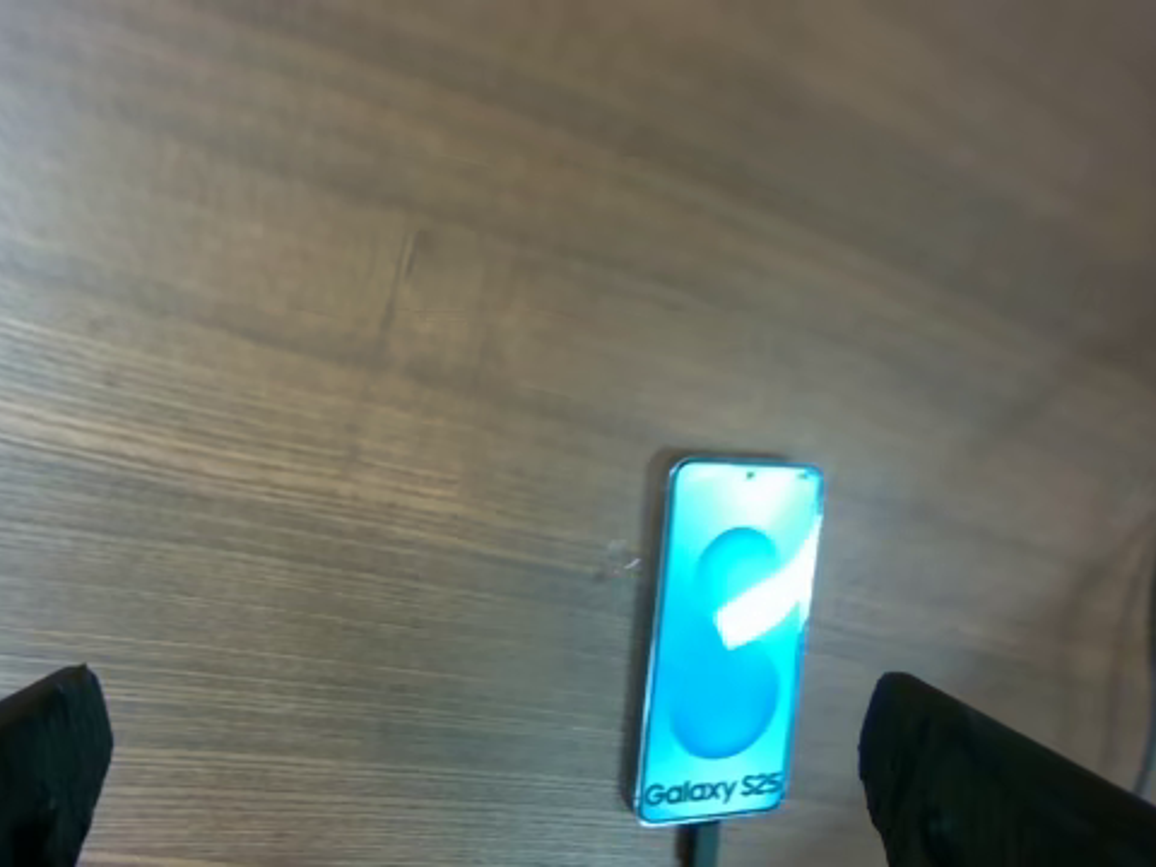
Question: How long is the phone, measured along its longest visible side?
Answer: 14.5 cm

